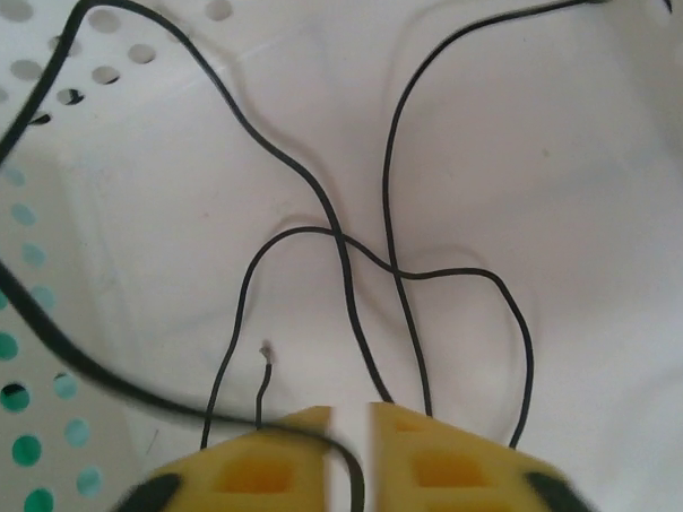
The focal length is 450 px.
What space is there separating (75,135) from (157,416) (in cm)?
10.2

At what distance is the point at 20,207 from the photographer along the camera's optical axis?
148mm

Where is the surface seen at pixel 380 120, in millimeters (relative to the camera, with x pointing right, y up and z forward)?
(12, 43, 142)

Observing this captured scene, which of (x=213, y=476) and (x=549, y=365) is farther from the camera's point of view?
(x=549, y=365)

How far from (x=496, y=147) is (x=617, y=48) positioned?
4.3cm

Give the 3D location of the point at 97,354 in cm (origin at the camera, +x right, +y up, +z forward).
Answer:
(-8.2, -3.3, 14.9)

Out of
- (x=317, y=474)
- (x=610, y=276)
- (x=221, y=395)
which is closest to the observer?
(x=317, y=474)

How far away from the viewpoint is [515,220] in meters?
0.131

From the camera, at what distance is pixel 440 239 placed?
0.135 meters

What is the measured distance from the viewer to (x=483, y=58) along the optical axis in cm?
13.8

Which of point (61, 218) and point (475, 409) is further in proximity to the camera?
point (61, 218)

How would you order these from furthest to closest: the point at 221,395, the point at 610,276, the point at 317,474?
the point at 221,395, the point at 610,276, the point at 317,474

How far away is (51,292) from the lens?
145 millimetres

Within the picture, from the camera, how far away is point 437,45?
0.462 feet

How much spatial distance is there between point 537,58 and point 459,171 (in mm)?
41

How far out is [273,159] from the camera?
0.149 m

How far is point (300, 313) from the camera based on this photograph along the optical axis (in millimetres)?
143

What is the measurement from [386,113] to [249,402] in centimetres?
10.3

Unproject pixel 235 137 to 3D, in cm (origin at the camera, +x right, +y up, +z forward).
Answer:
(-3.6, 4.0, 15.2)

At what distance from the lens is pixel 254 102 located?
0.151 metres

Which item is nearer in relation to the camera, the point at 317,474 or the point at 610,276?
the point at 317,474

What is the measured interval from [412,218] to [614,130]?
6.3 cm

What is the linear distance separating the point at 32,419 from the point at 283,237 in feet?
0.286
